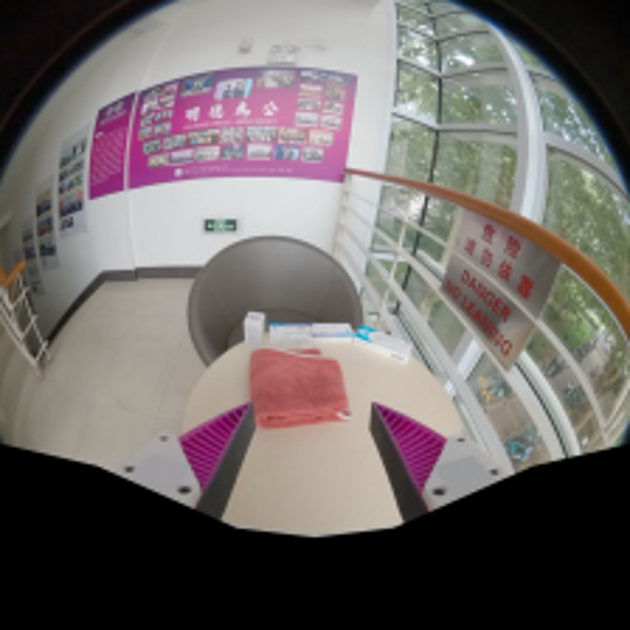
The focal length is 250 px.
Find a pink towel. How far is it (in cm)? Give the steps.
Location: (296, 389)
Endpoints: (251, 388), (344, 388)
Apparent span = 344 − 251 = 93 px
Real span ≈ 17.8 cm
Depth = focal length × real span / apparent span = 250 × 17.8 / 93 = 47.8 cm
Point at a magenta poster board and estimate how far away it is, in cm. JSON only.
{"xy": [240, 122], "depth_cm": 158.1}
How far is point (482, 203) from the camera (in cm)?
51.3
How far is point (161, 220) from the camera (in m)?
2.004
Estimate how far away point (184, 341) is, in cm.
161.5
